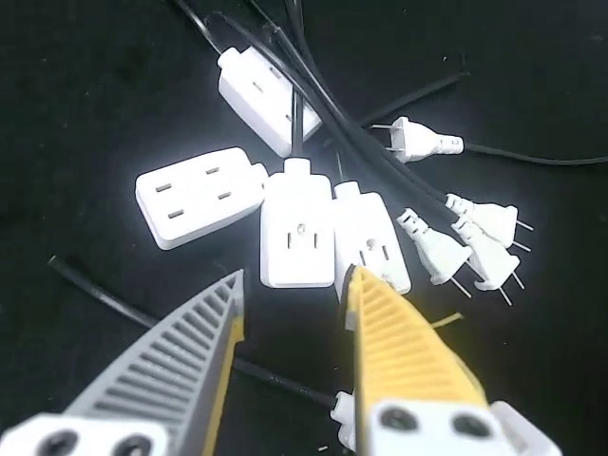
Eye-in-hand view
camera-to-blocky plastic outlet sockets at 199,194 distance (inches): 6.9
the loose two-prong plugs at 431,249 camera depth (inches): 8.3
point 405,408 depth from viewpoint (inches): 2.8
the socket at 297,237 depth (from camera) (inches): 7.1
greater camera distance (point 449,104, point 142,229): point 449,104
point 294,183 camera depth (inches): 7.3
